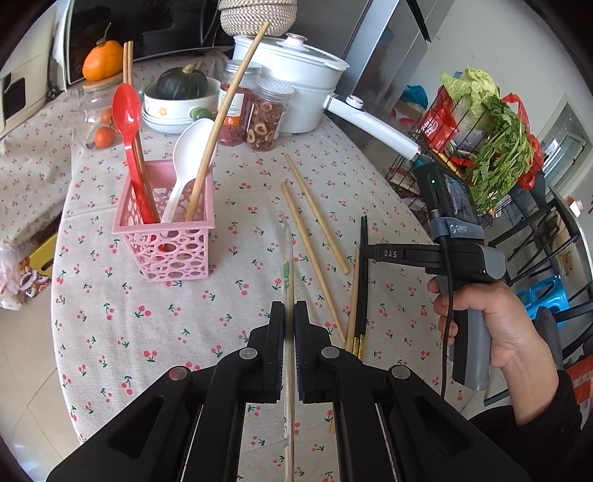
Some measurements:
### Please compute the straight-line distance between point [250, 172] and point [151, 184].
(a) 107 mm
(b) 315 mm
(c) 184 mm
(c) 184 mm

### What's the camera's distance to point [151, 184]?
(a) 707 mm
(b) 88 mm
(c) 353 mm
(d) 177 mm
(d) 177 mm

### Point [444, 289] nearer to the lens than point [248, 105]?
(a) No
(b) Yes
(b) Yes

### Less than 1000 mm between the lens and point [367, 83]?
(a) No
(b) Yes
(b) Yes

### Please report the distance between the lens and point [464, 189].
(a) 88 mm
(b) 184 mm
(b) 184 mm

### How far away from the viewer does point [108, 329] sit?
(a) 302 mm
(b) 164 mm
(b) 164 mm

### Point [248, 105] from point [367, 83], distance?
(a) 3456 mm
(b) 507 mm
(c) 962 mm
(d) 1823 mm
(b) 507 mm

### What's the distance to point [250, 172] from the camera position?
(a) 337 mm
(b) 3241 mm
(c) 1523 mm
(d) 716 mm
(a) 337 mm

